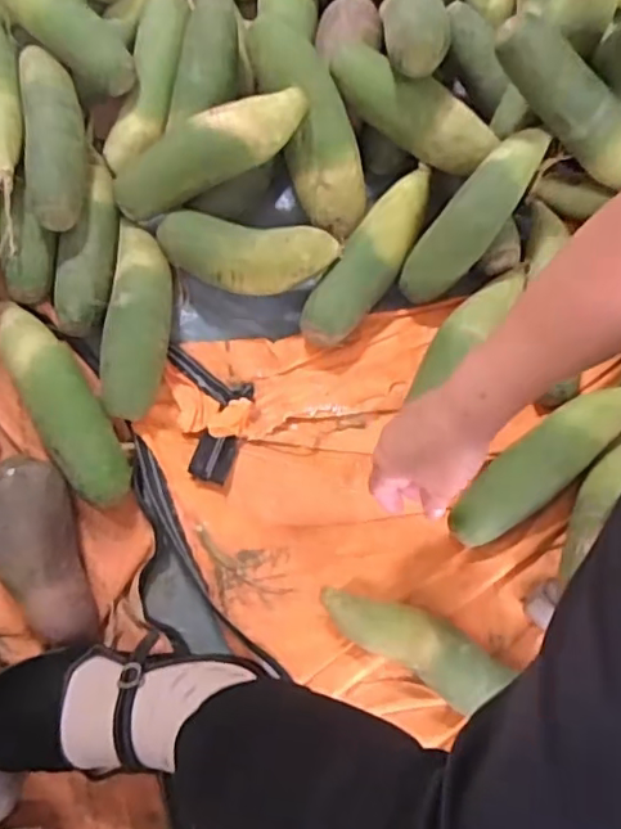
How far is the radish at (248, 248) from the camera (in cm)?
67.0
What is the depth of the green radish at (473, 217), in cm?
65.7
